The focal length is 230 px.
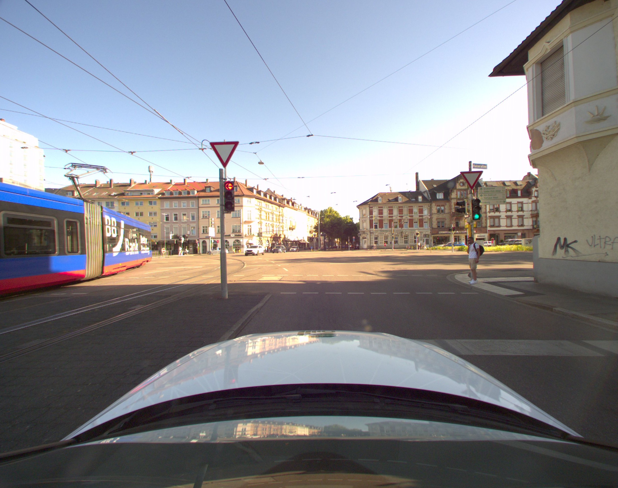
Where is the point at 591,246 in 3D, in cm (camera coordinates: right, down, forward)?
(738, 11, 615)

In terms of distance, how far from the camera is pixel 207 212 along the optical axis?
5843 cm

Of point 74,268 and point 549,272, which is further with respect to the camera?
point 74,268

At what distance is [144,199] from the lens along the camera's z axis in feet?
192

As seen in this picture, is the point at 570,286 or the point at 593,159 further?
the point at 570,286

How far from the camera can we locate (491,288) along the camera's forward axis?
7.49 metres

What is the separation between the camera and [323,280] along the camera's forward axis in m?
9.32

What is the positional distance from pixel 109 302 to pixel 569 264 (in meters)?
12.6

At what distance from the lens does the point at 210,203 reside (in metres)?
58.2

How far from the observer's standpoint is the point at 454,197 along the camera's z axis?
5650 cm

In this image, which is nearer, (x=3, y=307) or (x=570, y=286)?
(x=3, y=307)

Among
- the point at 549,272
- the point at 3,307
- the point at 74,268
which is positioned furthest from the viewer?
the point at 74,268

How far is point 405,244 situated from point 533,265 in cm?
5182

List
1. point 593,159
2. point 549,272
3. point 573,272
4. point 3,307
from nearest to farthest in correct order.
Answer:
point 3,307, point 593,159, point 573,272, point 549,272

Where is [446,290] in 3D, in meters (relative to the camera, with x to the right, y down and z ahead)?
(4.20, 1.49, 7.31)

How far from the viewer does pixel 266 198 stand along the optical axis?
68817 millimetres

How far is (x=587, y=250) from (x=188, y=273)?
15511 millimetres

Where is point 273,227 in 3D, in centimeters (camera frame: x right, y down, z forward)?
(-1211, -455, 7001)

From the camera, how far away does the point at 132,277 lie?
11.2 metres

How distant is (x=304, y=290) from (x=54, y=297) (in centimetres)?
727

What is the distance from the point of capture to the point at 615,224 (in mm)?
5622

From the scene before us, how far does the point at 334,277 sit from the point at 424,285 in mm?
3492

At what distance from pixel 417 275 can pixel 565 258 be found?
4.72m
